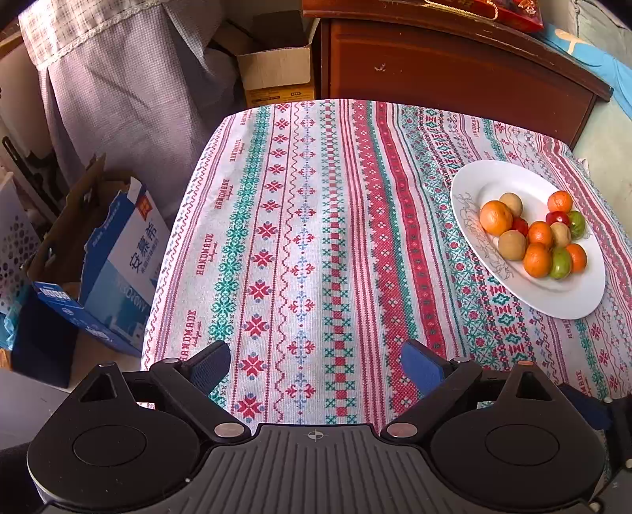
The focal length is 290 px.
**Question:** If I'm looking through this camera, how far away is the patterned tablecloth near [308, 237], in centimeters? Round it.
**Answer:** 24 centimeters.

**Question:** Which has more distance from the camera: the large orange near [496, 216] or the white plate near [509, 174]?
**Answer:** The white plate.

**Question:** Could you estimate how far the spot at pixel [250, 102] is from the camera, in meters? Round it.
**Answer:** 0.47 meters.

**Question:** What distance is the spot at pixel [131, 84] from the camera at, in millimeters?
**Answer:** 320 millimeters.

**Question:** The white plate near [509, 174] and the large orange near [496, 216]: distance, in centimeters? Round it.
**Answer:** 12 centimeters.

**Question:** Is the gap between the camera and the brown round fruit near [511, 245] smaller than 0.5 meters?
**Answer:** Yes.

